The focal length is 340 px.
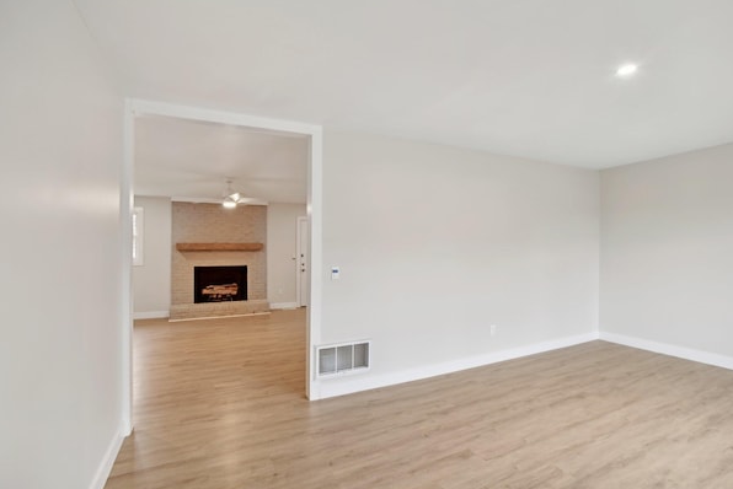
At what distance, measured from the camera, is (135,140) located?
3579mm

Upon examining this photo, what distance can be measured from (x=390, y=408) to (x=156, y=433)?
6.00 ft

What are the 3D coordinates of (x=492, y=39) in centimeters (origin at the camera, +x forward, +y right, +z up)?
(183, 68, 110)

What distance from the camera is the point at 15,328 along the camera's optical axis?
1.14m

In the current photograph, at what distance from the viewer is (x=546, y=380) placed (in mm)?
3493

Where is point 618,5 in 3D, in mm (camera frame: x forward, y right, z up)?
(1563, 1162, 1102)

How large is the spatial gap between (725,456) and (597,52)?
2.76 meters

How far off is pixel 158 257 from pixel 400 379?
19.5 ft

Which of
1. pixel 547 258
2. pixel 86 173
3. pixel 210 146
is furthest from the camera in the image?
pixel 547 258

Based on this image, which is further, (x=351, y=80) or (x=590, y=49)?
(x=351, y=80)

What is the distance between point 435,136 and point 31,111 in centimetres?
302

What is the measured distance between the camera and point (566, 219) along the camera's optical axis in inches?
183

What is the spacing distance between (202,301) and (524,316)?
6.47m

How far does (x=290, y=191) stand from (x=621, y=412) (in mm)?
5698

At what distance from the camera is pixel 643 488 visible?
6.35ft

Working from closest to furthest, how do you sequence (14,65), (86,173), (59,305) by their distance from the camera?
(14,65) → (59,305) → (86,173)

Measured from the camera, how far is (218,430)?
260 centimetres

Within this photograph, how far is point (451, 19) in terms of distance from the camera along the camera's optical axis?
5.46ft

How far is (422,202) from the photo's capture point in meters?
3.65

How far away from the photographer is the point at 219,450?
7.69 ft

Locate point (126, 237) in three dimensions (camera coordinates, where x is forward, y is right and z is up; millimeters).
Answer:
(2549, -1779, 47)

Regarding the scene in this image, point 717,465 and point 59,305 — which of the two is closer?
point 59,305

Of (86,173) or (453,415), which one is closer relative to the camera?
(86,173)
